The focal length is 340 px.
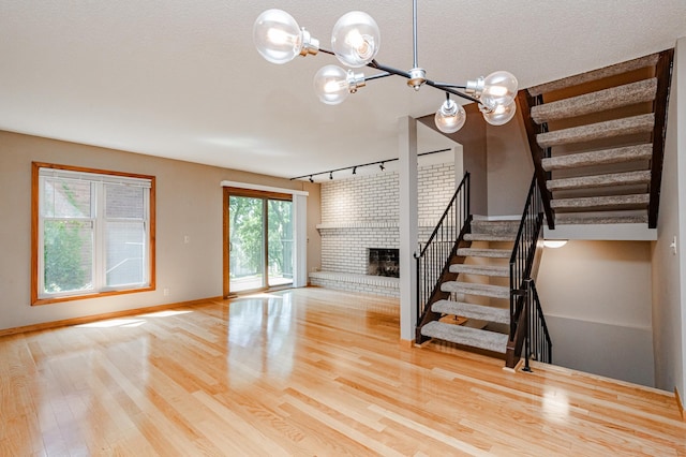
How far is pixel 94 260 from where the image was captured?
487 cm

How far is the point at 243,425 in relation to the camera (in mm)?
2188

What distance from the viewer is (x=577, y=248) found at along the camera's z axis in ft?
16.1

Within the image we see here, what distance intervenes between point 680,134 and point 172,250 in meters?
6.20

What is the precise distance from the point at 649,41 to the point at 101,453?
426cm

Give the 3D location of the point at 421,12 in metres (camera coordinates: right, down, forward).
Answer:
(0.45, -1.25, 1.95)

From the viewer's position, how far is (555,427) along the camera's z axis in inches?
84.4

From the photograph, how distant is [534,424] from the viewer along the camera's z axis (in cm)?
218

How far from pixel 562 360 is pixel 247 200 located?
606 centimetres

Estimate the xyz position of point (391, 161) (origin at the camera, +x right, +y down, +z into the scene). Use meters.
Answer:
(0.85, -1.17, 5.89)

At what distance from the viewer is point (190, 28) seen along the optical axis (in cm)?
210

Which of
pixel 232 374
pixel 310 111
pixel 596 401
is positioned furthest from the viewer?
pixel 310 111

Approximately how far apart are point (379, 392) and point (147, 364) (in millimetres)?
2201

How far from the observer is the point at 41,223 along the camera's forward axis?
4.40 metres

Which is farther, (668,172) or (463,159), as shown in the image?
(463,159)

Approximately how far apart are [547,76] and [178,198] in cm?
542

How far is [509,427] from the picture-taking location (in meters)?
2.15

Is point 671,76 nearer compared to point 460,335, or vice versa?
point 671,76

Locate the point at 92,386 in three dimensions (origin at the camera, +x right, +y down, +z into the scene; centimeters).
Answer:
(-203, 128, 274)

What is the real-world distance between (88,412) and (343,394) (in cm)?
179

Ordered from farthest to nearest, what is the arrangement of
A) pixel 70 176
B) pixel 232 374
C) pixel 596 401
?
pixel 70 176 → pixel 232 374 → pixel 596 401

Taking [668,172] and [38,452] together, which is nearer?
[38,452]

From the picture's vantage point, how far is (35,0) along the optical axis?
1834 millimetres
